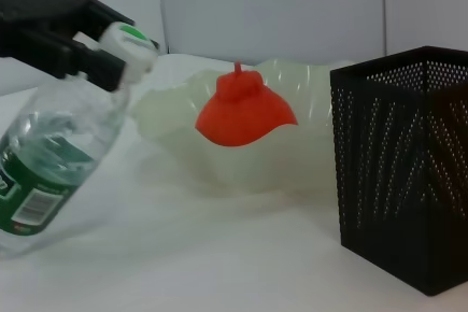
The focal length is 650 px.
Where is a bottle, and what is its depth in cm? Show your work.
Location: (66, 130)
Edge pixels: (22, 110), (95, 169)
Apparent size = √((95 - 22)² + (169 - 110)²) = 94 px
Physical size ≈ 5.9 cm
Distance from the camera = focal length · physical size / apparent size = 650 · 5.9 / 94 = 40.8 cm
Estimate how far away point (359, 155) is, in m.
0.36
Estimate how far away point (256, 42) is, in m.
0.86
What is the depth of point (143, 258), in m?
0.41
